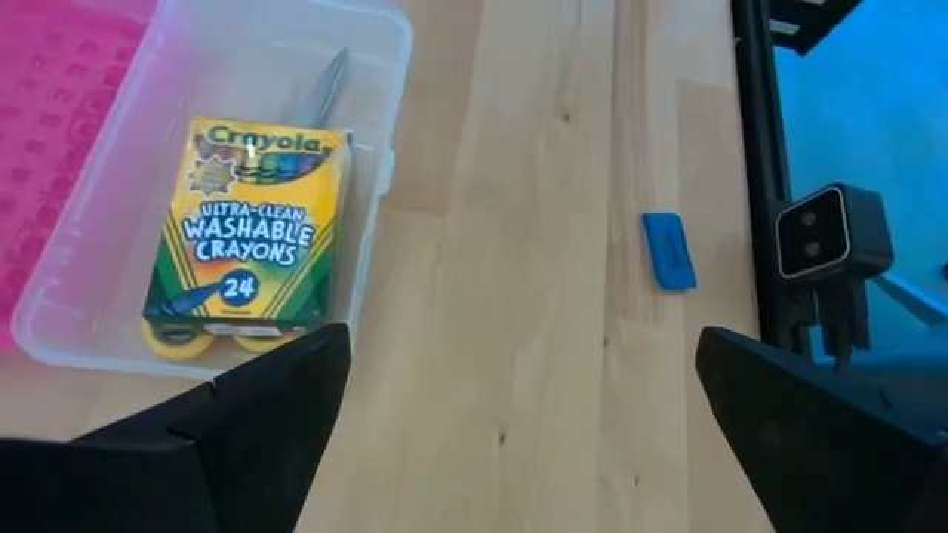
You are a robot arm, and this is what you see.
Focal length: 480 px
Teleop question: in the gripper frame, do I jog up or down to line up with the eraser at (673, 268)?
It's down in the gripper's frame.

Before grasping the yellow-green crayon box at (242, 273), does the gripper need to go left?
yes

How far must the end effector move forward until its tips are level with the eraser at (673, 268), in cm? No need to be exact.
It's 16 centimetres.

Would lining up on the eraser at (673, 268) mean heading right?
yes

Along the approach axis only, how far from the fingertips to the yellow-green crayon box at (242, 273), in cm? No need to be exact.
9 centimetres.

